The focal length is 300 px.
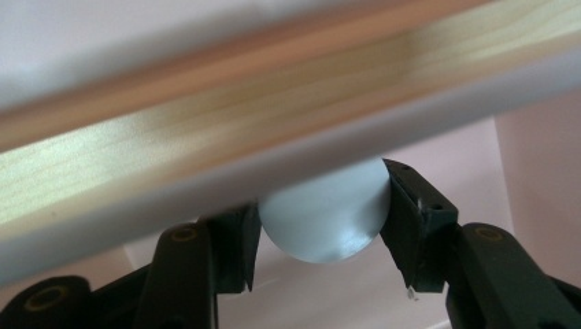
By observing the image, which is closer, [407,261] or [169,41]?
[407,261]

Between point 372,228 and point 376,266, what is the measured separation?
8.9cm

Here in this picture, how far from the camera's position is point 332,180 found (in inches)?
3.39

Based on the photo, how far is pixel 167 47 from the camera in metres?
0.109

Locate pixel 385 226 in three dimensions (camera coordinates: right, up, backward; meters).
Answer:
(0.030, -0.020, -0.093)

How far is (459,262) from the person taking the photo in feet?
0.222

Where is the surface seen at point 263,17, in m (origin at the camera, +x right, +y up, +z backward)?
(-0.011, 0.058, -0.116)

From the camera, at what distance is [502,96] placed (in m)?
0.145

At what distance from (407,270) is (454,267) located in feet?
0.040

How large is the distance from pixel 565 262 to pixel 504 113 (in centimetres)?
8.1

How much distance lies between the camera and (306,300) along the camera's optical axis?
163 millimetres

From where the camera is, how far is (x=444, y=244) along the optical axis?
73mm

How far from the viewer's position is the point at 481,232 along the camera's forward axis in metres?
0.068

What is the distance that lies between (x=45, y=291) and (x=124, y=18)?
0.326ft

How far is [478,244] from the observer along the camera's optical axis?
0.064m

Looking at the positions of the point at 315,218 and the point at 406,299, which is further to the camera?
the point at 406,299

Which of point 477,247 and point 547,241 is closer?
point 477,247
